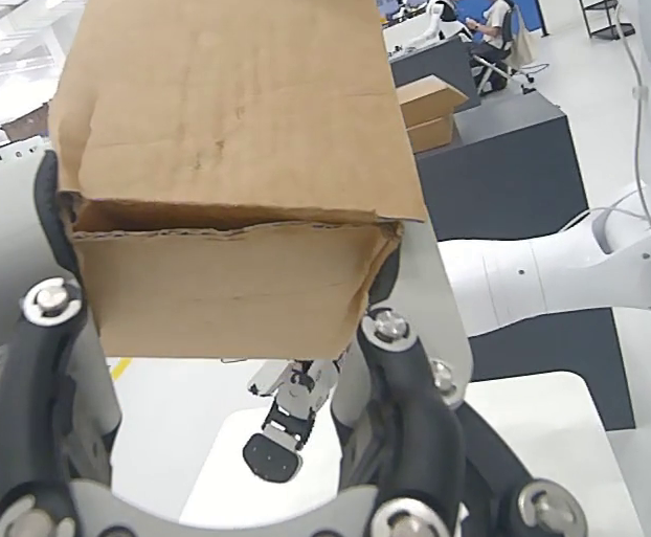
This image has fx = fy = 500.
Query: Which has the larger distance to the camera, the carton located at 227,170 or the spot at pixel 217,308?
Result: The spot at pixel 217,308
Query: depth of the spot at pixel 595,17
Result: 241.3 inches
Query: Find the distance between the spot at pixel 104,7 and the camera.
Result: 4.5 inches
